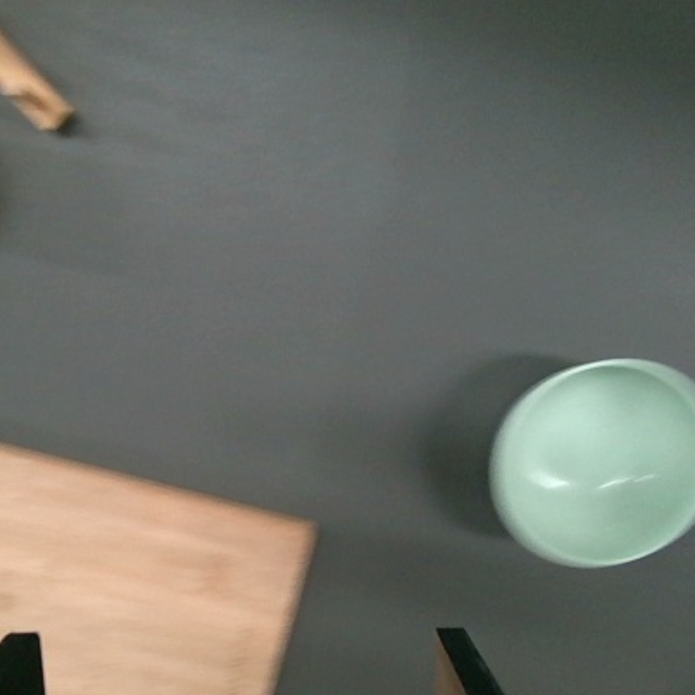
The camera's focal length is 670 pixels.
tool tip to the wooden cutting board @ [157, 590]: 353 mm.
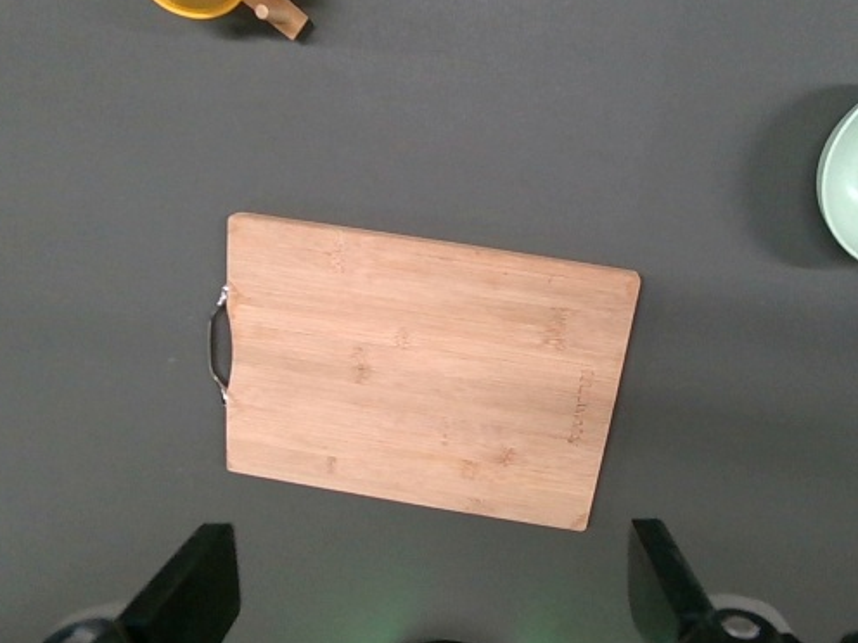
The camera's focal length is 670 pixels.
tool tip to the wooden cutting board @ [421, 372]: 401 mm.
